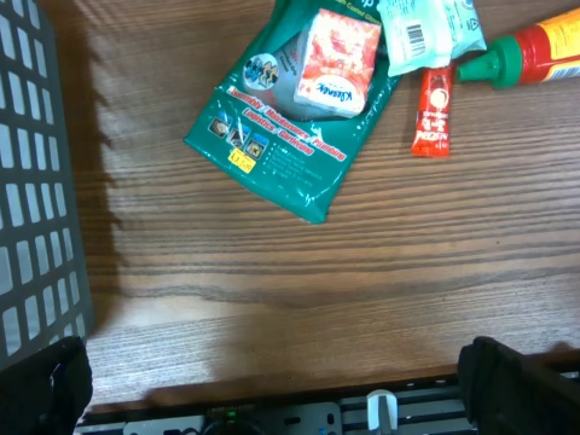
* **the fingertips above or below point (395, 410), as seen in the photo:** above
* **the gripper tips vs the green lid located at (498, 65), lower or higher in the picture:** lower
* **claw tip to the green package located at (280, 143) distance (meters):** 0.256
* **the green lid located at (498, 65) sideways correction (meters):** right by 0.178
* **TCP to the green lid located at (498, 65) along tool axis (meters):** 0.270
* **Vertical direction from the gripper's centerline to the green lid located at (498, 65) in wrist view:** up
